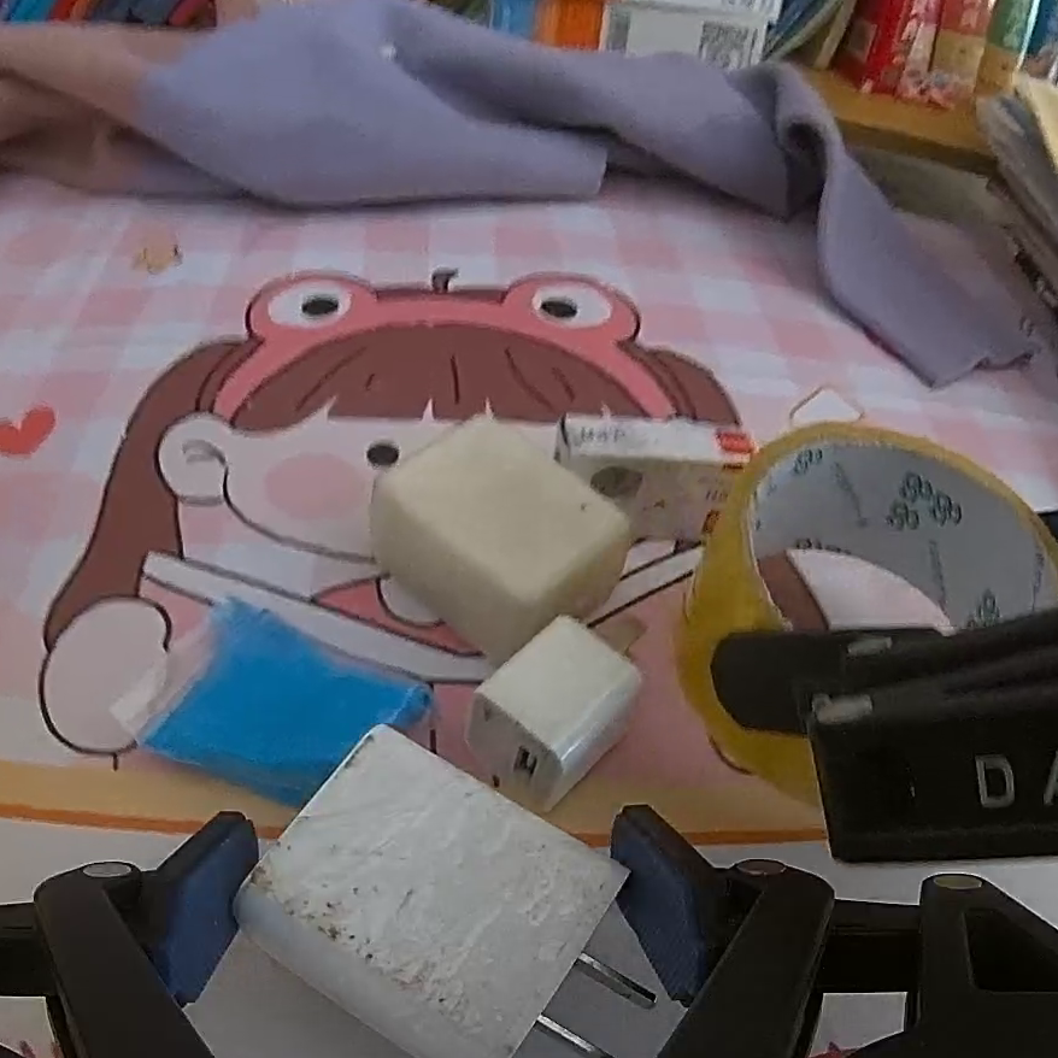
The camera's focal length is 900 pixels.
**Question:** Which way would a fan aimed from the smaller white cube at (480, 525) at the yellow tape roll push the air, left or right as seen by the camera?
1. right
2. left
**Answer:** 1

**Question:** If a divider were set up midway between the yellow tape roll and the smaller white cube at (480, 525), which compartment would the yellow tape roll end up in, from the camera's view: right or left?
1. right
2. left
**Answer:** 1

